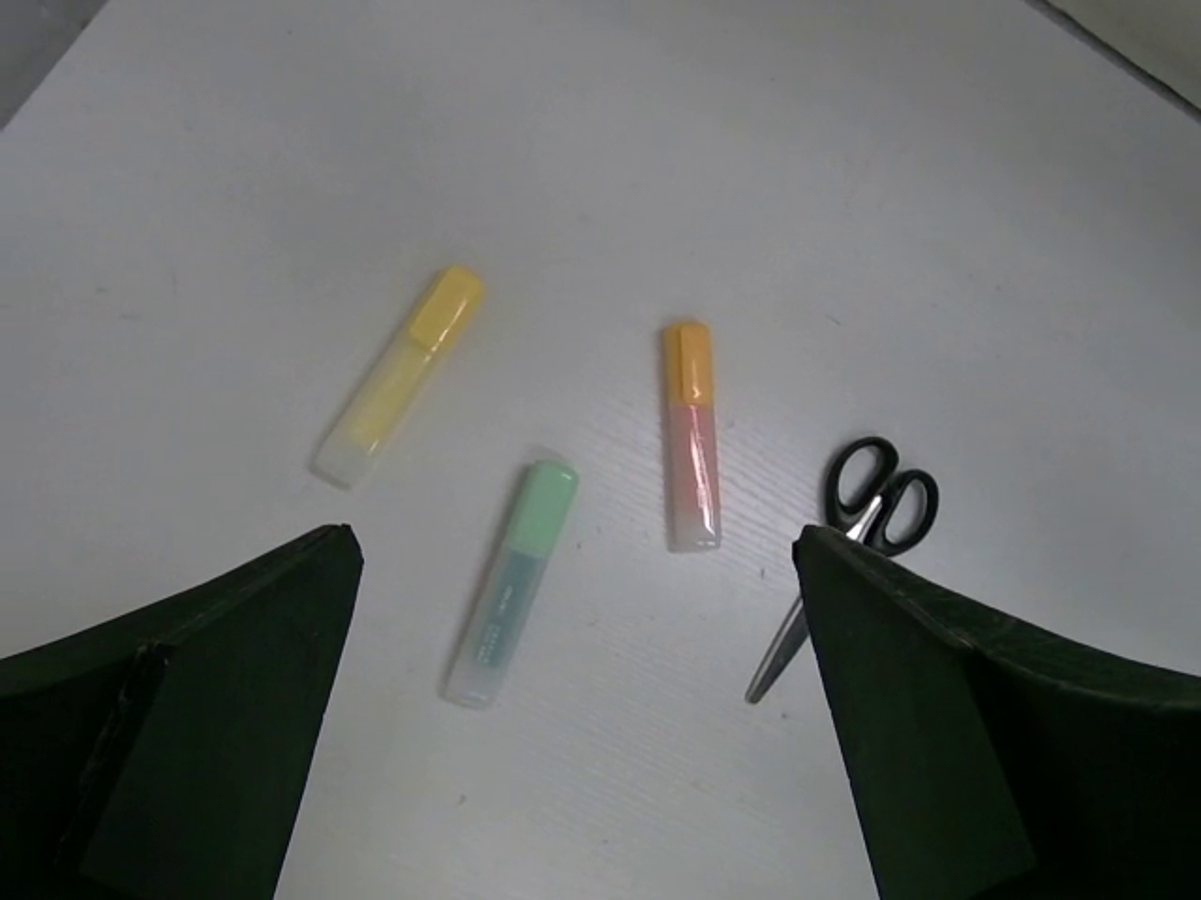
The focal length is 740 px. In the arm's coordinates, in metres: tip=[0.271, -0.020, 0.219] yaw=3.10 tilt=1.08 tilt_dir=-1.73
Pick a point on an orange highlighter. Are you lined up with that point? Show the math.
Orange highlighter: pixel (689, 434)
Where the gripper would land, going straight down: (498, 571)
Offset right in the image ≈ 0.094 m
Offset up in the image ≈ 0.069 m
Image right, in the arm's axes = (cos(yaw), sin(yaw)) = (cos(3.10), sin(3.10)) = (-0.999, 0.042)
Image up, in the arm's axes = (-sin(yaw), cos(yaw)) = (-0.042, -0.999)
Move = offset right × image right + offset up × image up = 0.094 × (-0.999, 0.042) + 0.069 × (-0.042, -0.999) = (-0.097, -0.065) m
Goal = tip + move = (0.271, -0.020) + (-0.097, -0.065) = (0.174, -0.085) m
Distance to move = √((-0.097)² + (-0.065)²) = 0.117 m
Lined up (within 0.02 m)? 0.117 ≥ 0.02, so no
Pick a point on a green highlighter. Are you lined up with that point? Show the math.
Green highlighter: pixel (511, 584)
Where the gripper would land, going straight down: (498, 571)
Offset right in the image ≈ 0.005 m
Offset up in the image ≈ -0.006 m
Image right, in the arm's axes = (cos(yaw), sin(yaw)) = (cos(3.10), sin(3.10)) = (-0.999, 0.042)
Image up, in the arm's axes = (-sin(yaw), cos(yaw)) = (-0.042, -0.999)
Move = offset right × image right + offset up × image up = 0.005 × (-0.999, 0.042) + (-0.006) × (-0.042, -0.999) = (-0.005, 0.006) m
Goal = tip + move = (0.271, -0.020) + (-0.005, 0.006) = (0.266, -0.014) m
Distance to move = √((-0.005)² + 0.006²) = 0.008 m
Lined up (within 0.02 m)? 0.008 < 0.02, so yes
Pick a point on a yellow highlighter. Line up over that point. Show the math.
Yellow highlighter: pixel (398, 374)
Where the gripper would land, going straight down: (498, 571)
Offset right in the image ≈ -0.049 m
Offset up in the image ≈ 0.091 m
Image right, in the arm's axes = (cos(yaw), sin(yaw)) = (cos(3.10), sin(3.10)) = (-0.999, 0.042)
Image up, in the arm's axes = (-sin(yaw), cos(yaw)) = (-0.042, -0.999)
Move = offset right × image right + offset up × image up = -0.049 × (-0.999, 0.042) + 0.091 × (-0.042, -0.999) = (0.045, -0.093) m
Goal = tip + move = (0.271, -0.020) + (0.045, -0.093) = (0.316, -0.113) m
Distance to move = √(0.045² + (-0.093)²) = 0.103 m
Already lined up (within 0.02 m)? 0.103 ≥ 0.02, so no
